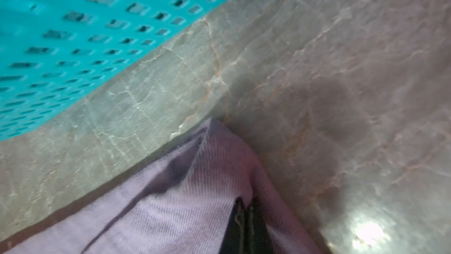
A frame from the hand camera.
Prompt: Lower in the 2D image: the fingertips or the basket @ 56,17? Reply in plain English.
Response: The fingertips are lower in the 2D image.

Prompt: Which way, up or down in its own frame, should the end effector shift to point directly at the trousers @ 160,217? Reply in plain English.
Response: For pointing at the trousers @ 160,217, the required vertical shift in gripper coordinates is down.

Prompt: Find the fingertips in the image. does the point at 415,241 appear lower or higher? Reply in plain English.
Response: The point at 415,241 is lower in the image.

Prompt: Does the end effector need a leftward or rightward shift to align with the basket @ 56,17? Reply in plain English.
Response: The side of the gripper that the basket @ 56,17 is on is the left.

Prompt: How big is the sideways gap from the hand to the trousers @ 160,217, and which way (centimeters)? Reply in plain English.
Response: With respect to the gripper tips, the lateral displacement of the trousers @ 160,217 is 5.7 cm left.

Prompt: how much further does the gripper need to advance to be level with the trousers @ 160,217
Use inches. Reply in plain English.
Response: Only counting the approach direction, the trousers @ 160,217 is forward of the fingertip plane by 0.7 in.

